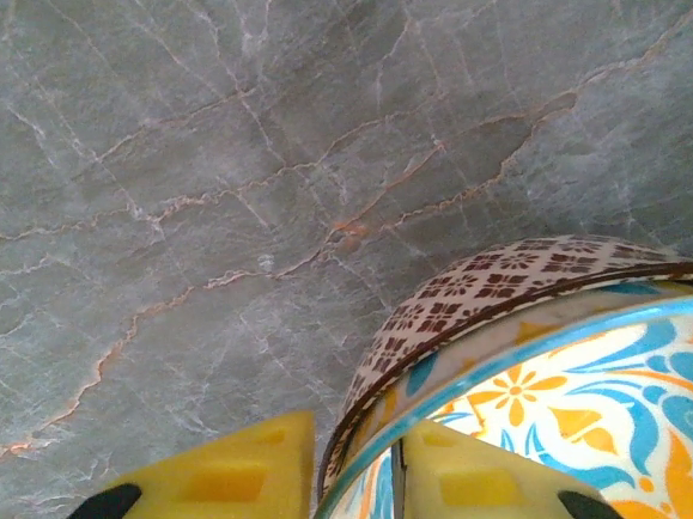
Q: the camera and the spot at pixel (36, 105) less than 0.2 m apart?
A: yes
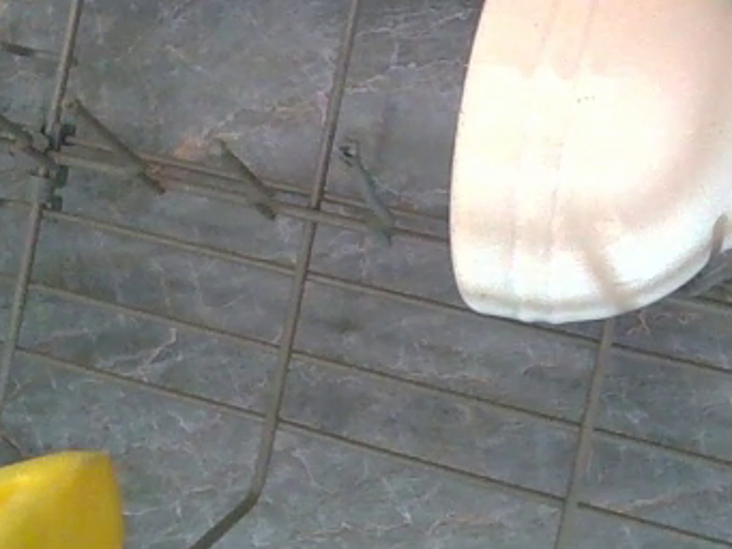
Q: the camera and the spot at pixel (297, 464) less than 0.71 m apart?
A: yes
